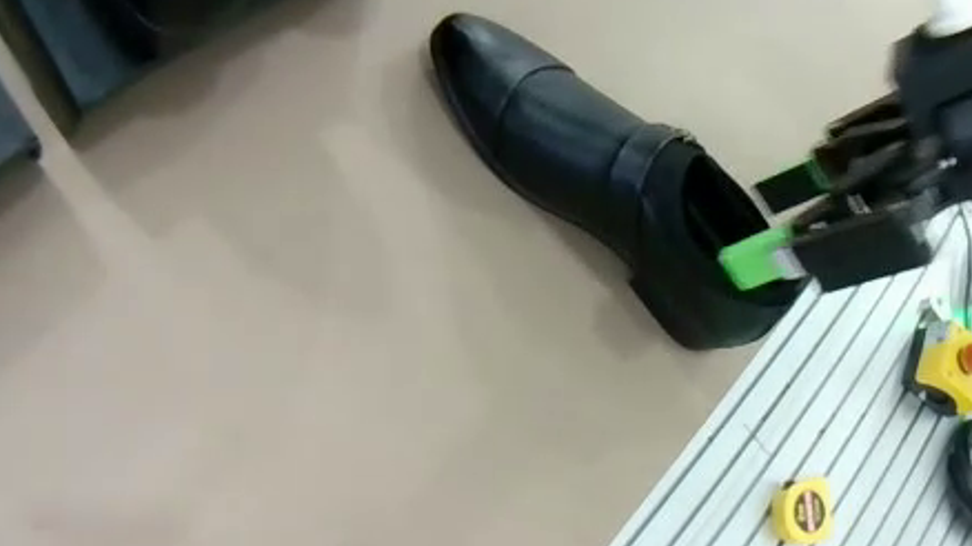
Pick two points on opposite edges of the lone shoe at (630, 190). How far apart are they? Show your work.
True span ~ 27.2 cm
Edge pixels: (443, 19), (775, 323)
Span in the image = sqrt((775 - 443)**2 + (323 - 19)**2) = 450 px
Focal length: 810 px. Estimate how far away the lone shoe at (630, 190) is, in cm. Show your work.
Depth = focal length * true span / span in the image = 810 * 27.2 / 450 = 49.0 cm
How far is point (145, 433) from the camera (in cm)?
36.6
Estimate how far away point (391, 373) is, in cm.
43.4
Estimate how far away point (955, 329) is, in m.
0.799
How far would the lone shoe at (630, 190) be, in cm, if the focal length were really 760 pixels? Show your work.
Depth = focal length * true span / span in the image = 760 * 27.2 / 450 = 45.9 cm
